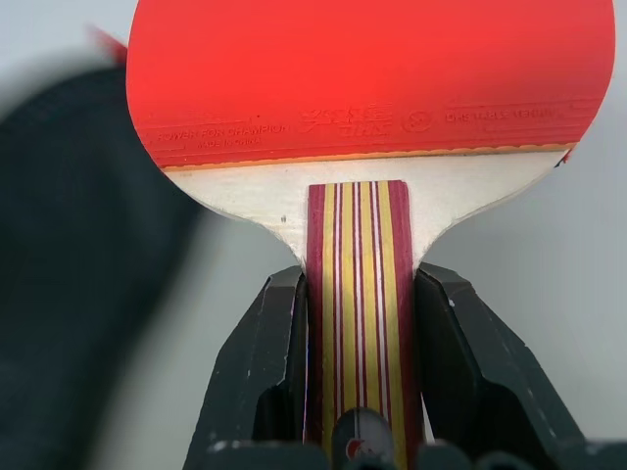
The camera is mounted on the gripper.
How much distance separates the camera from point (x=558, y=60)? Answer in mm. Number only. 94
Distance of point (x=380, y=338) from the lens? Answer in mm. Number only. 81
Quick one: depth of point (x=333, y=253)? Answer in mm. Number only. 89
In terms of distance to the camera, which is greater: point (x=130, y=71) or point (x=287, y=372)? point (x=130, y=71)
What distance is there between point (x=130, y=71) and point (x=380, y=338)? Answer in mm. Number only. 97
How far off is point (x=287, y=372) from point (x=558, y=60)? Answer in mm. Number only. 98
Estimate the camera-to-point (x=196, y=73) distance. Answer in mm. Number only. 106
